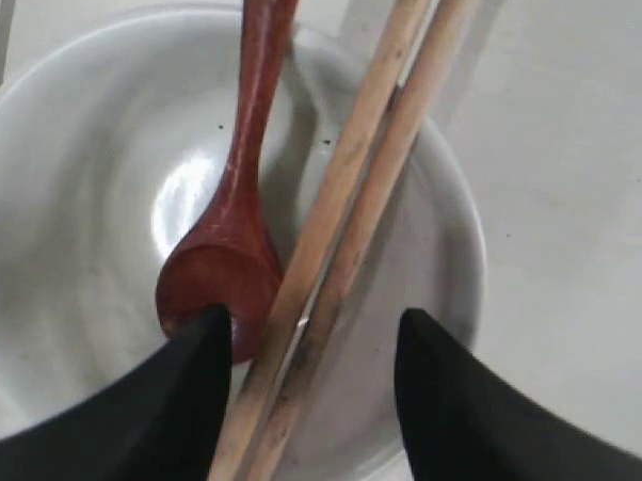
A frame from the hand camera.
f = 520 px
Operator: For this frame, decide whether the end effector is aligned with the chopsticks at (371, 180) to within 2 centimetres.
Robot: No.
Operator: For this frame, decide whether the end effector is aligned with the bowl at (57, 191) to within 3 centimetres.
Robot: No.
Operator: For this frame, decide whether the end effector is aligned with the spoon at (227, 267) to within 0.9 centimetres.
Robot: No.
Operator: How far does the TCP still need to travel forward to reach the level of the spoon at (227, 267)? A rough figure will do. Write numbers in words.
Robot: Four centimetres.
